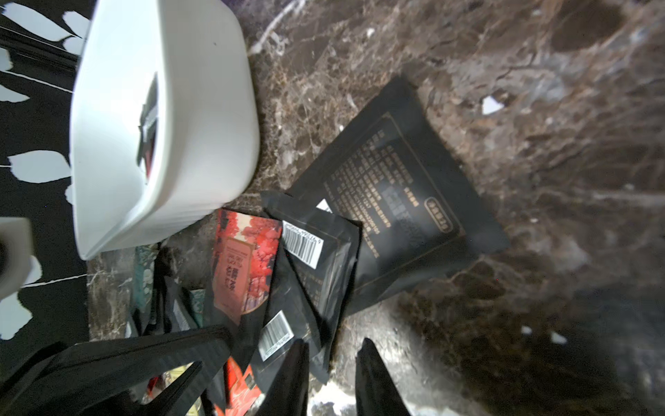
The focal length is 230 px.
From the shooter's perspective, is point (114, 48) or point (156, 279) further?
point (156, 279)

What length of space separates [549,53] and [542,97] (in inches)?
0.53

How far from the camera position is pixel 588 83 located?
0.07m

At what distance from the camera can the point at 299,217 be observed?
140 millimetres

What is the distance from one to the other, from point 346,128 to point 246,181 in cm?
7.9

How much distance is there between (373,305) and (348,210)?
1.80 inches

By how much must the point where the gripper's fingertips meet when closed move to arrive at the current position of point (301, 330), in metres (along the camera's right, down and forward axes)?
(-0.016, 0.012, 0.039)

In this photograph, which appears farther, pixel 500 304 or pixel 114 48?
pixel 114 48

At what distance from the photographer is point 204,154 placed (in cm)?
12.6

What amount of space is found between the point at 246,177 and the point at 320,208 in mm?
62

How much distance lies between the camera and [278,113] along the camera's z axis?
0.15 metres

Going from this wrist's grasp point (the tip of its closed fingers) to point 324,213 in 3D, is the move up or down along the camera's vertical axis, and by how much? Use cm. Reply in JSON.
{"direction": "up", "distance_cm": 5.0}

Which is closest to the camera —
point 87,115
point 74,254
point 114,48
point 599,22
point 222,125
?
point 599,22

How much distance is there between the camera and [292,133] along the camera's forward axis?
14.8 centimetres

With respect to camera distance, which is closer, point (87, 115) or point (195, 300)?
point (195, 300)

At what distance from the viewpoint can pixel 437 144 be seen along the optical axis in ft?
0.32

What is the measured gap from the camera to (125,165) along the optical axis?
26.3 centimetres

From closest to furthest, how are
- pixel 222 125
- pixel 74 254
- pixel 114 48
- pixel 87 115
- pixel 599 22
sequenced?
pixel 599 22, pixel 222 125, pixel 114 48, pixel 87 115, pixel 74 254

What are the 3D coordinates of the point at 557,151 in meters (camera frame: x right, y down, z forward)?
(0.076, -0.019, 0.077)

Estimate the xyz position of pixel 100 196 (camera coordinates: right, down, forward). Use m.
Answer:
(-0.243, -0.017, 0.247)

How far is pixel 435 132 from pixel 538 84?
0.111 ft

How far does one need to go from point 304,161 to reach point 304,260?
0.06m

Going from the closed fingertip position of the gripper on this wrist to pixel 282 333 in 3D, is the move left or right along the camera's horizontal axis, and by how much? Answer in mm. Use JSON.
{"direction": "left", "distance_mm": 29}

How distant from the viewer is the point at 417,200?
0.10 meters

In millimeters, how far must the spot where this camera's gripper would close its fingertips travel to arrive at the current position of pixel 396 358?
36

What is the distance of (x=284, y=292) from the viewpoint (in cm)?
14.1

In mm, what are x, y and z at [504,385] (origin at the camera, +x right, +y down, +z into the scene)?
(64, 58, 85)
